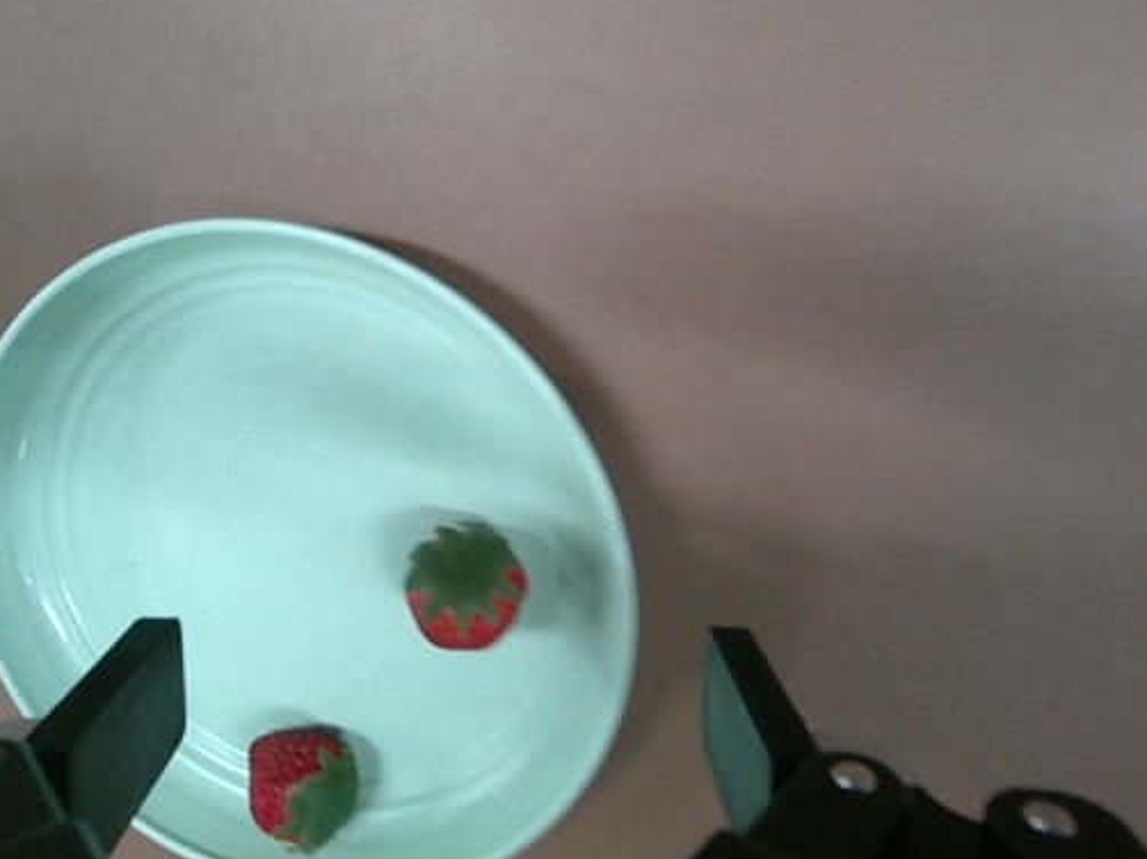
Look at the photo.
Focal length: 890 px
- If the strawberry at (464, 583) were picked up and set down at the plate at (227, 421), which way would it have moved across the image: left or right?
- left
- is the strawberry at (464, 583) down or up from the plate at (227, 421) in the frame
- down
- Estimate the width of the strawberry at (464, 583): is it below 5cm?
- yes
